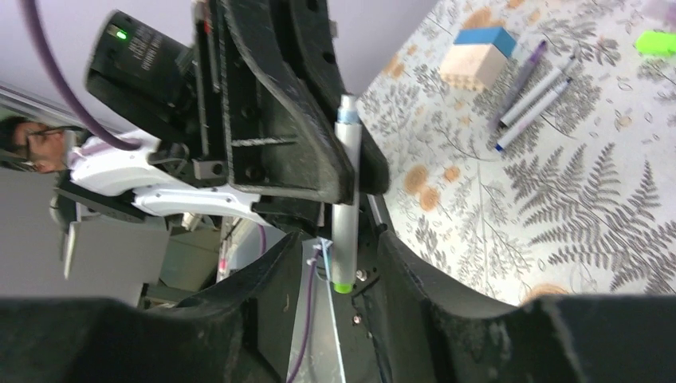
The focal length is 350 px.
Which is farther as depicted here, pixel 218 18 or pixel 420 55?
pixel 420 55

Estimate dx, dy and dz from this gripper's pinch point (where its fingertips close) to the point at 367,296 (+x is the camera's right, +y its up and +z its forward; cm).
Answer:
(3.3, -10.6, 27.6)

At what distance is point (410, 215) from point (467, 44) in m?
0.209

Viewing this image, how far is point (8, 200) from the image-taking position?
1782mm

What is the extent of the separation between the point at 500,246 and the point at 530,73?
0.592 feet

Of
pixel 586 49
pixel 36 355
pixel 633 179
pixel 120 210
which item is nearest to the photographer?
pixel 36 355

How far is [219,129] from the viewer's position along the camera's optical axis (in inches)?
7.20

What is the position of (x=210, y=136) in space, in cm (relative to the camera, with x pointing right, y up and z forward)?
(-6.9, 3.1, 18.0)

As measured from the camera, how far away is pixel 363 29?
0.607m

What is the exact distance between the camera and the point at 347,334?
43.1 cm

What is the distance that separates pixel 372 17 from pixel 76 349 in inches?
25.77

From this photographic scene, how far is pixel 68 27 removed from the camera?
0.536 meters

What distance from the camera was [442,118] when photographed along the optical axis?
43.6cm

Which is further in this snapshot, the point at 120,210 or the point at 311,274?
the point at 311,274

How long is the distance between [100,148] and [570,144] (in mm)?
484

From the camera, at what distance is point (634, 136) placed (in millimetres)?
258

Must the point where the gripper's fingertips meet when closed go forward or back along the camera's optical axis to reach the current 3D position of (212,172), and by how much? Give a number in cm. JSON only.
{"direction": "forward", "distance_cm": 2.8}

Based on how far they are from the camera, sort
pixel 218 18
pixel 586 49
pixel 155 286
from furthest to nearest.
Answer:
pixel 155 286, pixel 586 49, pixel 218 18

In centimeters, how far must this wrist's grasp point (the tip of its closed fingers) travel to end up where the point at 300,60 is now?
8.5

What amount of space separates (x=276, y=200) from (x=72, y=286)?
2.039 m

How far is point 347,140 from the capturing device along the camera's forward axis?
12.5 centimetres

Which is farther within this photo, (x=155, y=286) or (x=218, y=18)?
(x=155, y=286)

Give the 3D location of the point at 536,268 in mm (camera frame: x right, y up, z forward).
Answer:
(161, -60, 281)

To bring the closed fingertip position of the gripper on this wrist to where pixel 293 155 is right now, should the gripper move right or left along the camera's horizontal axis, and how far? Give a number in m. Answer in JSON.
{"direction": "left", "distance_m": 0.019}

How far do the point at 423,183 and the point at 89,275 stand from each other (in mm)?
2179

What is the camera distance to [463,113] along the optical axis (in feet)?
1.343

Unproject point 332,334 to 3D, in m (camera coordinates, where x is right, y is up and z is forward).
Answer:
(-0.011, -0.184, 0.456)
